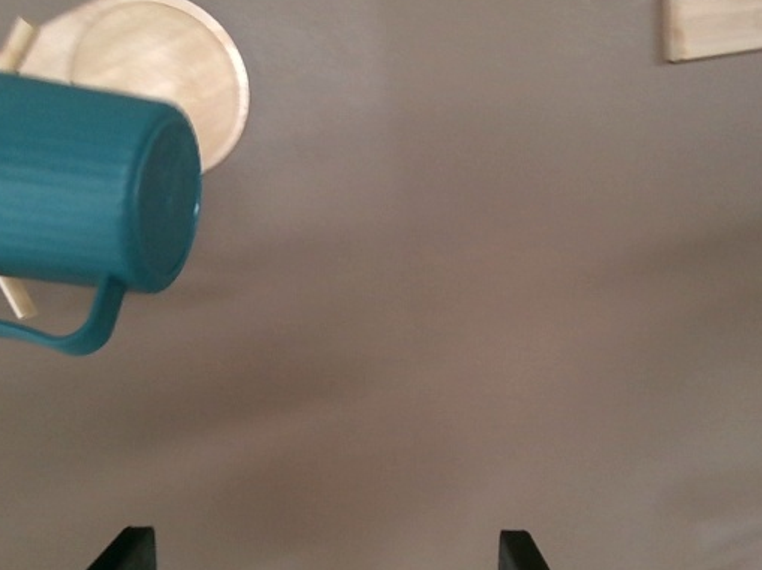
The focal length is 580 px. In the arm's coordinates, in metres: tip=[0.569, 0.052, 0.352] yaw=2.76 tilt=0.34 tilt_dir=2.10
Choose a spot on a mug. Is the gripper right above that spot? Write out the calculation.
Mug: at (18, 177)
Spot straight below the gripper: (239, 277)
Gap right in the picture ~ -0.085 m
Gap up in the picture ~ 0.099 m
Picture right, in the arm's axes = (cos(yaw), sin(yaw)) = (cos(2.76), sin(2.76)) = (-0.928, 0.372)
Picture up, in the arm's axes = (-sin(yaw), cos(yaw)) = (-0.372, -0.928)
Move = gap right * picture right + gap up * picture up = -0.085 * (-0.928, 0.372) + 0.099 * (-0.372, -0.928) = (0.042, -0.123) m
New position = tip + move = (0.569, 0.052) + (0.042, -0.123) = (0.611, -0.071) m
Length of the move = sqrt(0.042**2 + (-0.123)**2) = 0.130 m
Lined up (within 0.02 m)? 0.130 >= 0.02, so no
